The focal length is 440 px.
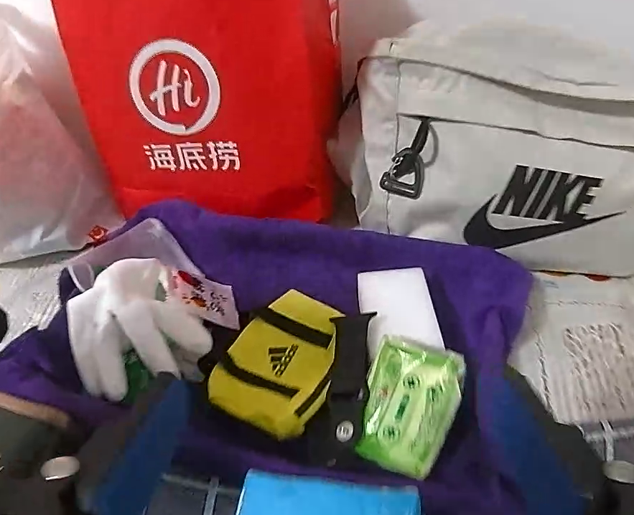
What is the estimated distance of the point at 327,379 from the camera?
10.88 inches

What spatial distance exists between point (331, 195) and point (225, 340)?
0.17 meters

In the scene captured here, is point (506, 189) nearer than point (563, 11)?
Yes

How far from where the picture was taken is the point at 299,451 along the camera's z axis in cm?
24.1

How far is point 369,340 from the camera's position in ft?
0.94

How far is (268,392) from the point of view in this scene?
266 mm

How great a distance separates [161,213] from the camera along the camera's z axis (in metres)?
0.41

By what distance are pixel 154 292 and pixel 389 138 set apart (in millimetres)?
220

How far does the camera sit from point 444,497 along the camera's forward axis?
20.0 cm

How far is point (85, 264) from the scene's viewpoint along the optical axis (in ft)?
1.12

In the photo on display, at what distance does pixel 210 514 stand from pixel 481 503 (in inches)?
6.32

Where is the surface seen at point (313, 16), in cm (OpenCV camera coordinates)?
(-0.5, -18.1, 29.8)

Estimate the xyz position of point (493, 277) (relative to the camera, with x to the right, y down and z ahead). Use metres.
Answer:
(0.134, 0.016, 0.318)

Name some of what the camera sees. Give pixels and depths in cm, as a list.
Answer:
- grey Nike bag (524, 153): 31.0 cm

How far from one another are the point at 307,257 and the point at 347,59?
0.22 metres

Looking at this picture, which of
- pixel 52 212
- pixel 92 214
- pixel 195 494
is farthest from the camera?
pixel 92 214

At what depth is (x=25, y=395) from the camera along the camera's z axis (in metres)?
0.24

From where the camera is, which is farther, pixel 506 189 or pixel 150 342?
pixel 506 189
